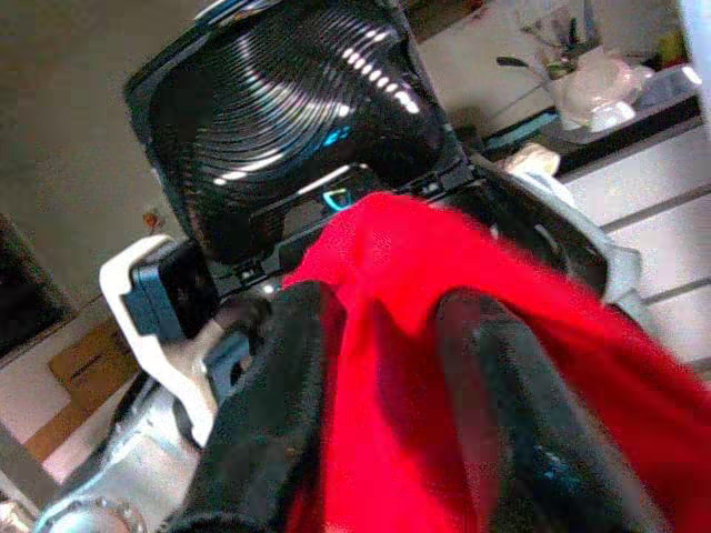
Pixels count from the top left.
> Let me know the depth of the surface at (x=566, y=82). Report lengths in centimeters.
99.9 cm
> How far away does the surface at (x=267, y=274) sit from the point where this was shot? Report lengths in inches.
30.9 in
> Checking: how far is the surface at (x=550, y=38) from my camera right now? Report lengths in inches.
46.9 in
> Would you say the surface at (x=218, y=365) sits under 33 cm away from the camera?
yes
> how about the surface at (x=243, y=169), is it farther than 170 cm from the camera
no
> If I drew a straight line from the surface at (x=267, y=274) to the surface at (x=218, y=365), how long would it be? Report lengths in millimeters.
601 mm
